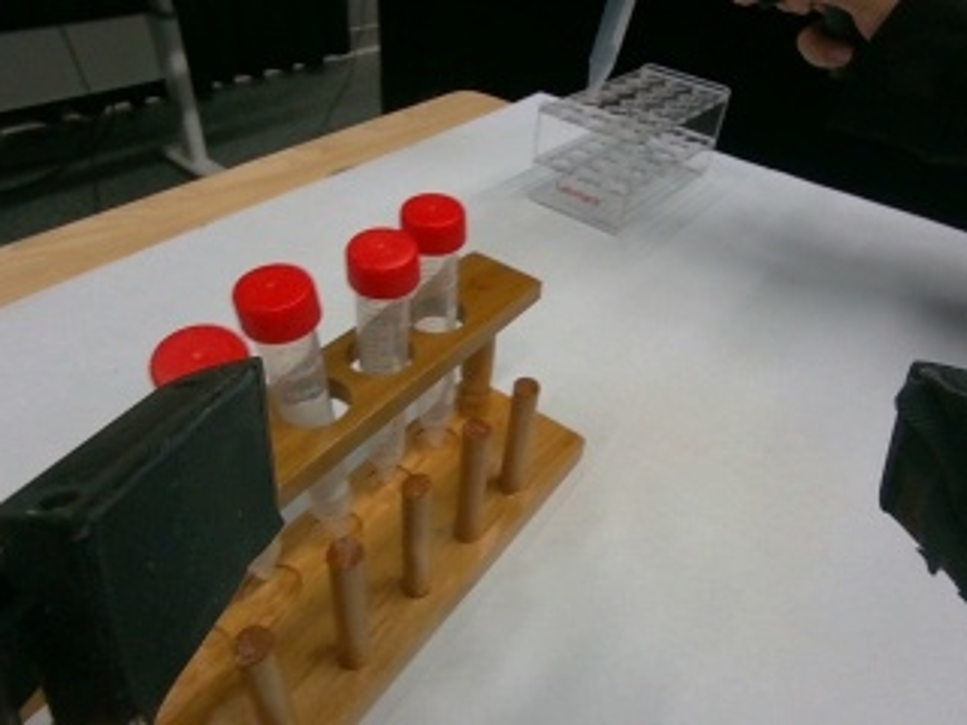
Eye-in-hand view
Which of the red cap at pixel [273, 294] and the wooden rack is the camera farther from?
The wooden rack
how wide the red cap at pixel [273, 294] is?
2 cm
